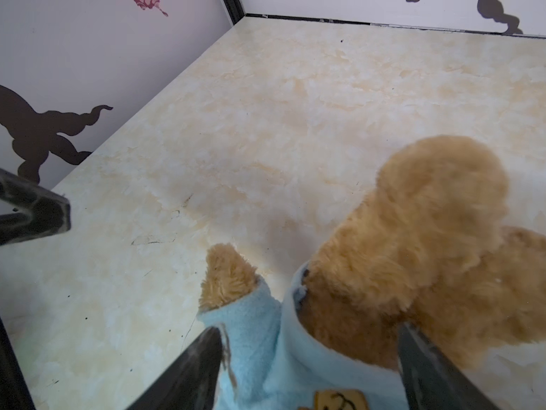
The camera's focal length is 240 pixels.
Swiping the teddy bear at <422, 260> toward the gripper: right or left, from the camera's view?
Left
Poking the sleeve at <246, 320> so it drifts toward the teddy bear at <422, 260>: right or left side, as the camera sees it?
Left
